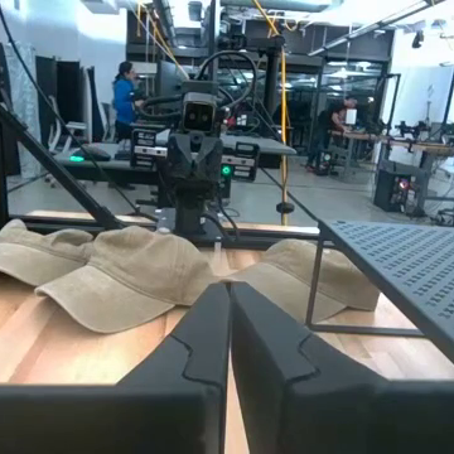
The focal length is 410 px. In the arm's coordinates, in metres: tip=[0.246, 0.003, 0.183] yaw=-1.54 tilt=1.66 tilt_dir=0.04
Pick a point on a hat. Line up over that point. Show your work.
Hat: pixel (146, 273)
Going straight down, the gripper lands: below the picture
Offset right in the picture ≈ -0.062 m
Offset up in the picture ≈ 0.400 m
Picture right, in the arm's axes = (cos(yaw), sin(yaw)) = (cos(-1.54), sin(-1.54)) = (0.031, -1.000)
Picture up, in the arm's axes = (-sin(yaw), cos(yaw)) = (1.000, 0.031)
Move = offset right · picture right + offset up · picture up = -0.062 · (0.031, -1.000) + 0.400 · (1.000, 0.031) = (0.398, 0.074) m
Goal = tip + move = (0.246, 0.003) + (0.398, 0.074) = (0.644, 0.077) m
Length of the move = √(0.398² + 0.074²) = 0.405 m
Lined up before moving (within 0.02 m)? 0.405 ≥ 0.02, so no
